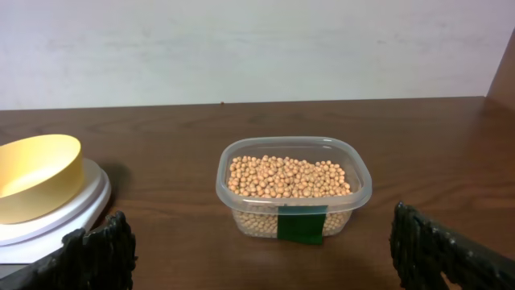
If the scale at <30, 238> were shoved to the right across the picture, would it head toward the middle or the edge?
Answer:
The middle
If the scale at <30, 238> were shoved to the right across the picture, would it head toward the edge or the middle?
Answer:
The middle
